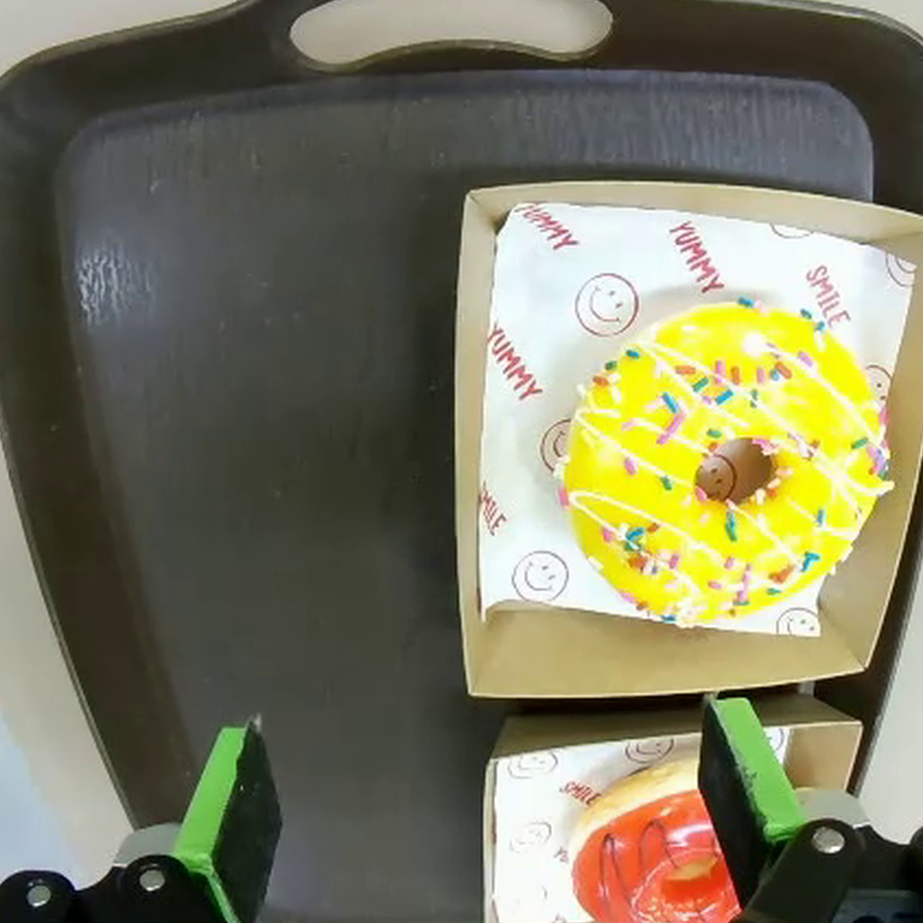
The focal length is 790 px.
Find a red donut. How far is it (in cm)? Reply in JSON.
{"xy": [650, 865], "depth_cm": 26.9}
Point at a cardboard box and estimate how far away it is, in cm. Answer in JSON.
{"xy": [532, 650], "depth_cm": 24.7}
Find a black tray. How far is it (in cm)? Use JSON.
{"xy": [213, 219], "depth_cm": 21.6}
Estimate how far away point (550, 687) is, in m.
0.241
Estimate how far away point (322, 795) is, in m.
0.298
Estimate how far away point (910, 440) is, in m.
0.220
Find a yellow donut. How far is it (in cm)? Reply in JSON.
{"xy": [727, 372], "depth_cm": 21.0}
